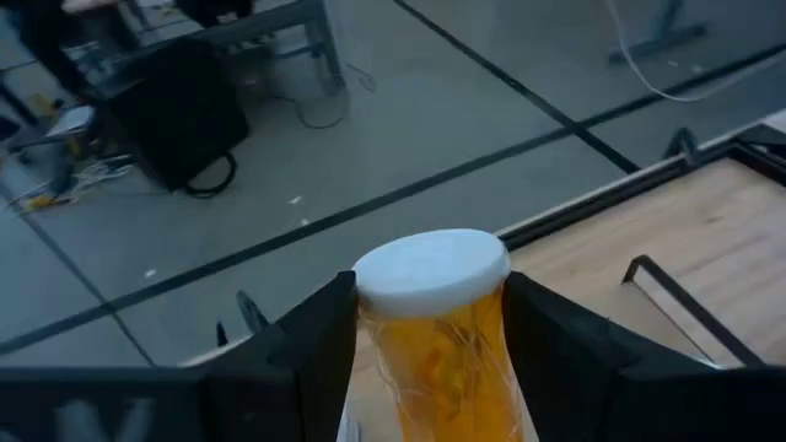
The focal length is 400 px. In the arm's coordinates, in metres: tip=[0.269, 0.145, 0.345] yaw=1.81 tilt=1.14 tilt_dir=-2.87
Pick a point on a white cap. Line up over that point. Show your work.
White cap: at (432, 270)
Spot straight below the gripper: (432, 293)
Error right in the image ≈ 0.000 m
Error up in the image ≈ 0.000 m
Image right, in the arm's axes = (cos(yaw), sin(yaw)) = (cos(1.81), sin(1.81)) = (-0.237, 0.972)
Image up, in the arm's axes = (-sin(yaw), cos(yaw)) = (-0.972, -0.237)
Move = error right * image right + error up * image up = 0.000 * (-0.237, 0.972) + 0.000 * (-0.972, -0.237) = (0.000, 0.000) m
Goal = tip + move = (0.269, 0.145) + (0.000, 0.000) = (0.269, 0.145) m
Length of the move = sqrt(0.000^2 + 0.000^2) = 0.000 m
Already lined up (within 0.02 m)? 0.000 < 0.02, so yes
